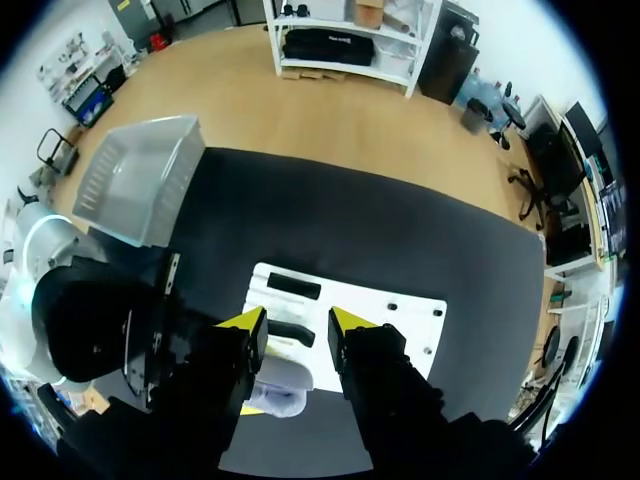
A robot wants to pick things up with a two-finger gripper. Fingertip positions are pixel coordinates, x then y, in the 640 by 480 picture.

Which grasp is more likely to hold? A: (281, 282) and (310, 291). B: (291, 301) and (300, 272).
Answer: B

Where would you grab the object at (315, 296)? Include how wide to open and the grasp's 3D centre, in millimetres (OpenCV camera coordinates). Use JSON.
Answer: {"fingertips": [[290, 301], [298, 271]], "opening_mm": 42, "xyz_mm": [-15, 70, 273]}

